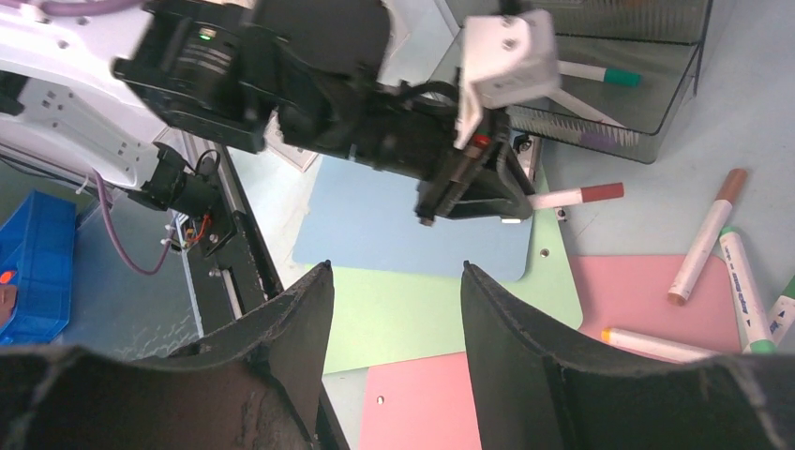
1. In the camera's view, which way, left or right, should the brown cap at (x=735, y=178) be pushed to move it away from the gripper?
right
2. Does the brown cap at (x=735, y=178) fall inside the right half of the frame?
yes
